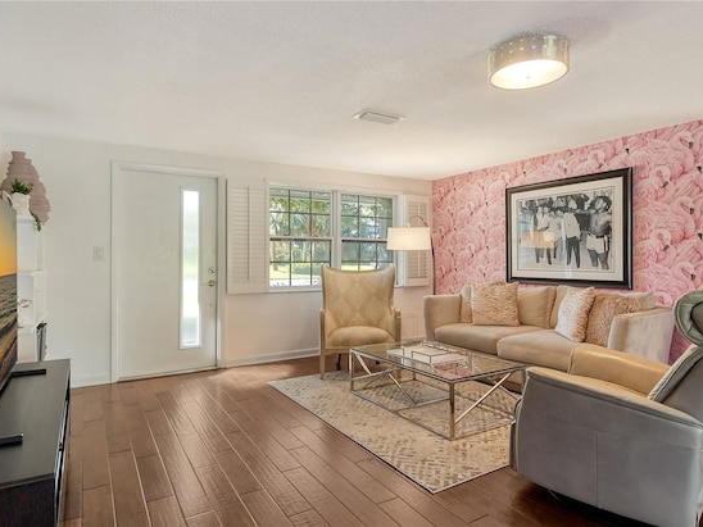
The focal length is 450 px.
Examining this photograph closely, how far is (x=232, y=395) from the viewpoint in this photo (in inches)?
141

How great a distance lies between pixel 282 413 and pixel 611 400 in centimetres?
212

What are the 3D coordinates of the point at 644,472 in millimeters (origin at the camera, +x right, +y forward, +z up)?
(1142, 1768, -816)

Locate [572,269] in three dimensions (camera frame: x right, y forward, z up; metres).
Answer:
(2.08, 4.24, -0.06)

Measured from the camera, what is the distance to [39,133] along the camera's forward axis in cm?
357

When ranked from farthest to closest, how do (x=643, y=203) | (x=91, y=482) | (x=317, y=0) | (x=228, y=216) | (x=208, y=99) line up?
(x=228, y=216) > (x=643, y=203) > (x=208, y=99) > (x=91, y=482) > (x=317, y=0)

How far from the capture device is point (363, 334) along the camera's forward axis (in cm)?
414

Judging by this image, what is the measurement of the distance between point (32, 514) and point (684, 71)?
11.5 feet

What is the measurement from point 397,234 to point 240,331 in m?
1.91

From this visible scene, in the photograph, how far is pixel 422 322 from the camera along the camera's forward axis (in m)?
5.84

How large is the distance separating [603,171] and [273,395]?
3459 millimetres

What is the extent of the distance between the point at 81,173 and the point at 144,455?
253 cm

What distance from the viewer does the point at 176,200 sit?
14.0 ft

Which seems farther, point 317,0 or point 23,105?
point 23,105

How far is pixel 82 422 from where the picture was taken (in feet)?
9.79

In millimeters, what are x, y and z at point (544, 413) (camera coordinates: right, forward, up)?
(861, 2013, -670)

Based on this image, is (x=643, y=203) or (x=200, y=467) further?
(x=643, y=203)

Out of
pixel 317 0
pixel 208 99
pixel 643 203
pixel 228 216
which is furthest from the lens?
pixel 228 216

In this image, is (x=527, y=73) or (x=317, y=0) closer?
(x=317, y=0)

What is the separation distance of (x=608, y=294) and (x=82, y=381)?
4482 mm

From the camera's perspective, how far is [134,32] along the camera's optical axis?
200 cm

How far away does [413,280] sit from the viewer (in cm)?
571

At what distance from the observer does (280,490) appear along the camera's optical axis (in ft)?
7.08
